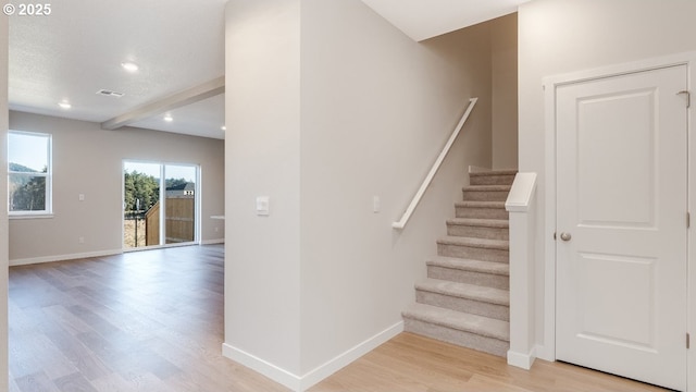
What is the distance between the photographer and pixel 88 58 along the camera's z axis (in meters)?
3.56

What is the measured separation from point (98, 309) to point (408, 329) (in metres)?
3.22

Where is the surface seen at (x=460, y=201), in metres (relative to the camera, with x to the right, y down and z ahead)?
(1.34, 0.07, 4.09)

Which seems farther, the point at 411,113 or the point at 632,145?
the point at 411,113

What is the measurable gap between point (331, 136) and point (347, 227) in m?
0.65

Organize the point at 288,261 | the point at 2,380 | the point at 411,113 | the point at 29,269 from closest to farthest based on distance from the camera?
1. the point at 2,380
2. the point at 288,261
3. the point at 411,113
4. the point at 29,269

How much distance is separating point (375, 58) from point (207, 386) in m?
2.59

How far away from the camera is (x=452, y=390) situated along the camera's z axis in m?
2.08

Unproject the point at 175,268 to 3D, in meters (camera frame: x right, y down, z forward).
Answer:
(-2.85, 1.20, 5.70)

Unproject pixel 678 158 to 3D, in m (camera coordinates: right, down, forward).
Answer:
(1.96, -0.22, 2.05)

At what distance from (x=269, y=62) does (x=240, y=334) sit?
188 cm

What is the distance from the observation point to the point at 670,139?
6.79 ft

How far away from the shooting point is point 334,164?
234 cm

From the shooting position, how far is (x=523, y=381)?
218cm

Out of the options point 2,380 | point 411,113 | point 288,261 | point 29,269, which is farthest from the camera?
point 29,269

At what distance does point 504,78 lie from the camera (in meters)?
5.07

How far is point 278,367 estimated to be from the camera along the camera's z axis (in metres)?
2.21

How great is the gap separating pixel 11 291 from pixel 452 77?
5.98 meters

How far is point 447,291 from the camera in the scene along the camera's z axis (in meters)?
3.01

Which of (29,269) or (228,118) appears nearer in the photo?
(228,118)

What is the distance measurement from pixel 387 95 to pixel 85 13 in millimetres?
2468

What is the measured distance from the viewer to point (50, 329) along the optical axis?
307 centimetres

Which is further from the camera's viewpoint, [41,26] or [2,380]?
[41,26]
